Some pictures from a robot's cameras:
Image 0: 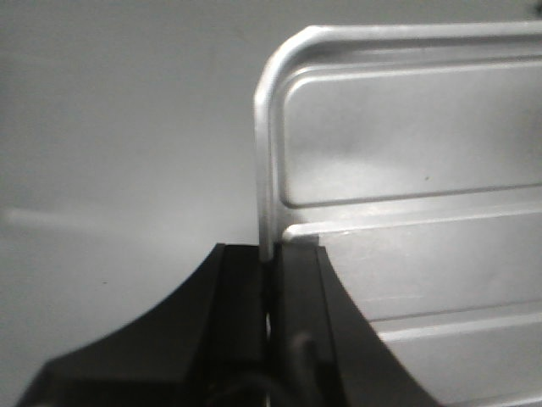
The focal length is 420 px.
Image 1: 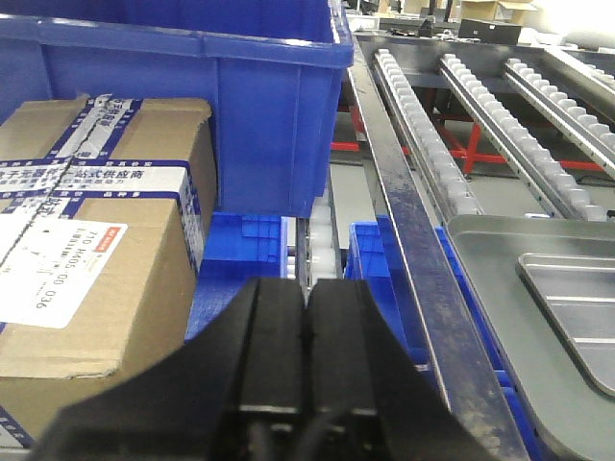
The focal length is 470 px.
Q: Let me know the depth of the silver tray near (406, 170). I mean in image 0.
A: 0.138 m
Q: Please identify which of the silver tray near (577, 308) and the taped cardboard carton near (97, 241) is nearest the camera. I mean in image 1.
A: The taped cardboard carton
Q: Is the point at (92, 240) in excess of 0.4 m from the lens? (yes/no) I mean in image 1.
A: No
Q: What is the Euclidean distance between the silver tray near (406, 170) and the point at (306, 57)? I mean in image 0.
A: 0.052 m
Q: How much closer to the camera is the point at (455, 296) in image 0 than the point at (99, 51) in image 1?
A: 0.203 m
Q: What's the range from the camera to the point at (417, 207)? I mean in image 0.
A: 0.143 m
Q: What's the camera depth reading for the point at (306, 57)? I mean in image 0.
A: 0.115 m
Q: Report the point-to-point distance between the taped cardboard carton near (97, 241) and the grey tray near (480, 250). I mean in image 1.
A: 0.338 m
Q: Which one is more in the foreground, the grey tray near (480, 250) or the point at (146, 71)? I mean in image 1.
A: The point at (146, 71)
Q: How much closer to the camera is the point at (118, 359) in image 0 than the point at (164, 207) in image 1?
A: 0.218 m
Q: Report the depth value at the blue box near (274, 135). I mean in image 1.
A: 0.401 m
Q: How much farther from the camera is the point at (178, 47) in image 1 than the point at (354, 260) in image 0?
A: 0.206 m
